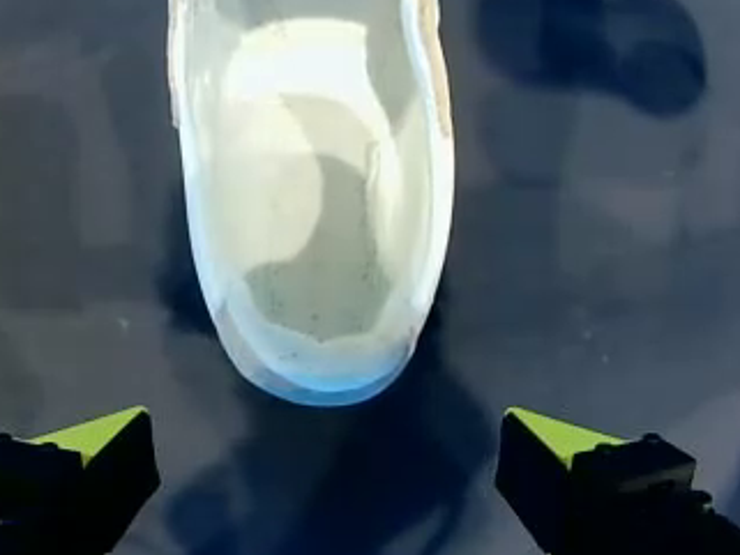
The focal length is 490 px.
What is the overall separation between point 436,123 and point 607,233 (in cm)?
16.5

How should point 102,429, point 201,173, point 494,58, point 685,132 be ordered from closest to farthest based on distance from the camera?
point 102,429
point 201,173
point 494,58
point 685,132

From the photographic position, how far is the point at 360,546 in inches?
9.94

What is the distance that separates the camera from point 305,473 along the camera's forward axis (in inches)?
9.55

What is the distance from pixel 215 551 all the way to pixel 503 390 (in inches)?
7.36

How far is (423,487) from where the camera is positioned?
253mm

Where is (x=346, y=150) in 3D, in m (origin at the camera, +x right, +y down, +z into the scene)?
(-0.010, -0.058, 0.218)

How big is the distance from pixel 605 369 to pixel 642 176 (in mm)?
115

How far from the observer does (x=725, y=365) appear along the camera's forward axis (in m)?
0.280

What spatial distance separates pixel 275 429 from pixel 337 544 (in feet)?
0.273

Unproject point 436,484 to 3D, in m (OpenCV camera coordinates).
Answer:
(0.039, 0.116, 0.254)

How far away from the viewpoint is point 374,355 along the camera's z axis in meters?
0.124

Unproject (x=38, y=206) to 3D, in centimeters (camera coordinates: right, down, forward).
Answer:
(-17.1, -3.4, 20.8)

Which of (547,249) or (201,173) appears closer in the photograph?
(201,173)

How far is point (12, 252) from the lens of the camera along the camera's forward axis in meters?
0.208

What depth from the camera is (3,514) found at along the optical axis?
0.172 ft

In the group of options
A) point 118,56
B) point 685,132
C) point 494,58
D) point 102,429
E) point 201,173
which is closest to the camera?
point 102,429

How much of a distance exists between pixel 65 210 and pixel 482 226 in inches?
8.40

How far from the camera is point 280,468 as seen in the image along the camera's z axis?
9.47 inches

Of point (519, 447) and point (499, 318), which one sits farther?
point (499, 318)

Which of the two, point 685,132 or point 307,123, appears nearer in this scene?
point 307,123

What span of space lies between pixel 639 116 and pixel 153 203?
10.91 inches

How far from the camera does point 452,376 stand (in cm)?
24.8
